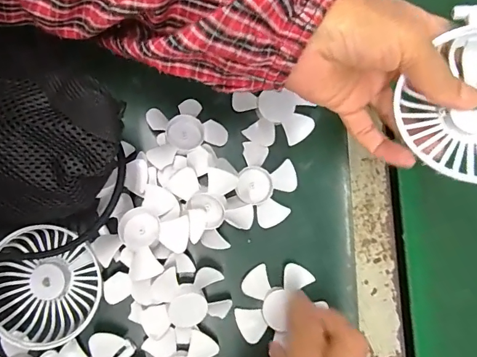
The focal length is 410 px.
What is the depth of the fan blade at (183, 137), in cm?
34.3
